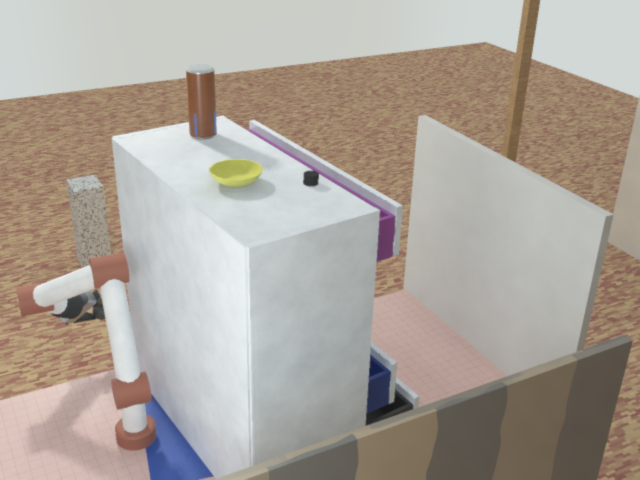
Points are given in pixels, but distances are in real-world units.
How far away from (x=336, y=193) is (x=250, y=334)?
10.95 inches

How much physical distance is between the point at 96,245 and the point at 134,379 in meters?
2.097

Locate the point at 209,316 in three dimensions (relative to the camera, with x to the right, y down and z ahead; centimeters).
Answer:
(-18.4, 12.7, 131.5)

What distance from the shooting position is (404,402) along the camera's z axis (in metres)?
1.570

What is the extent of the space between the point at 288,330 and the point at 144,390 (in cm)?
41.3

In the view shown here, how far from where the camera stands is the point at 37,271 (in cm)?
352.3

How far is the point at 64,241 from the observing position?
377.6 cm

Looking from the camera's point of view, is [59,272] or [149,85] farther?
[149,85]

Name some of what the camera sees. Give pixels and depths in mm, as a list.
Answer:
- bowl [235,172]: 1359 mm

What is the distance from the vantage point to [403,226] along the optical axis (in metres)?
4.006

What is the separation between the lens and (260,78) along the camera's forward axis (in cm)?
621.3

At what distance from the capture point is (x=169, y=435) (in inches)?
62.76

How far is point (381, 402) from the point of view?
1496mm

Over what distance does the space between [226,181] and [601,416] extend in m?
0.856

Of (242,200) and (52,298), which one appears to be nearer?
(242,200)

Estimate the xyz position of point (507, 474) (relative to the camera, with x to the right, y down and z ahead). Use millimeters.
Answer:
(346, 433, 1456)

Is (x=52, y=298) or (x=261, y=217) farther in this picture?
(x=52, y=298)

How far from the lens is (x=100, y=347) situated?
9.956 ft
